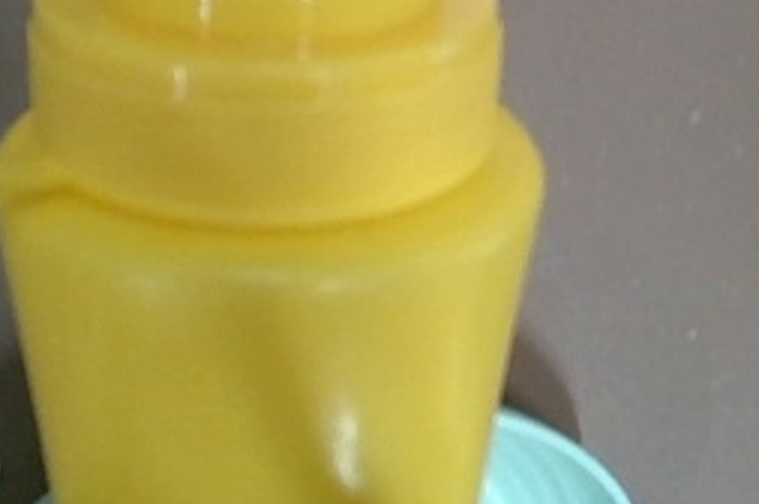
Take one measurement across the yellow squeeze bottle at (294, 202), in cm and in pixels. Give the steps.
Actual size ≈ 4.5 cm
Endpoints: (5, 252), (537, 161)
Apparent size = √((537 - 5)² + (252 - 161)²) = 540 px
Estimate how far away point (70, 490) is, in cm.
9.7
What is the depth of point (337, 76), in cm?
8.1
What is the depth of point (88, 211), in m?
0.085
